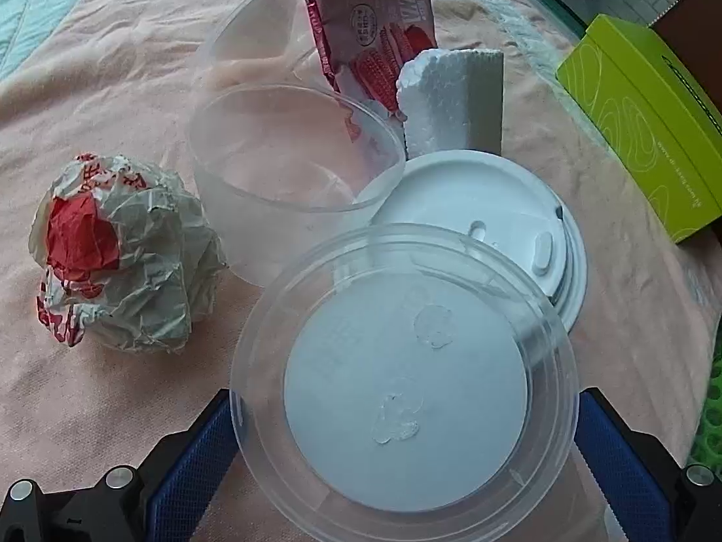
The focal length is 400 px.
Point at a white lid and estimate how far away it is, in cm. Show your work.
Pixel: (491, 201)
Endpoints: (404, 176), (570, 246)
Size in pixels = sqrt((570 - 404)**2 + (246 - 176)**2) = 180 px
Real size ~ 6.4 cm
Distance from the camera = focal length * real size / size in pixels = 400 * 6.4 / 180 = 14.2 cm
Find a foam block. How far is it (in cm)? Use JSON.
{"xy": [452, 96], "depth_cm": 15.5}
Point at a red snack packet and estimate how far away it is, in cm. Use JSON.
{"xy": [367, 11], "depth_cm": 15.0}
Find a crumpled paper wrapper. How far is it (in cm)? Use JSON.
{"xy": [124, 253], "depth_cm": 7.9}
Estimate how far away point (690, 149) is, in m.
0.268
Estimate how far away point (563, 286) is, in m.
0.126
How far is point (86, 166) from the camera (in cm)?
8.1
